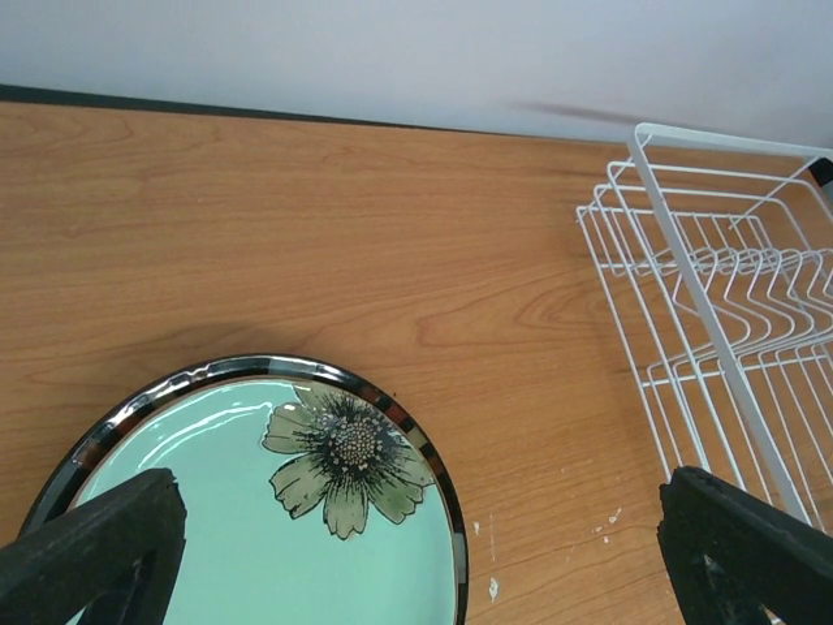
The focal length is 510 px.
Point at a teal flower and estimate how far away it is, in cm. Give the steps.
Position in the image: (357, 462)
Opposite edges: (281, 405), (385, 517)
Span in the image = √((385 − 281)² + (517 − 405)²) = 153 px
Real span ≈ 8.8 cm
Depth = focal length × real span ÷ span in the image = 510 × 8.8 ÷ 153 = 29.3 cm
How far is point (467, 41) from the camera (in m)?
0.413
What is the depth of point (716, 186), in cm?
62.1
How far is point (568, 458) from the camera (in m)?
0.388
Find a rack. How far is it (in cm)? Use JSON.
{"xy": [707, 228], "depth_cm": 57.6}
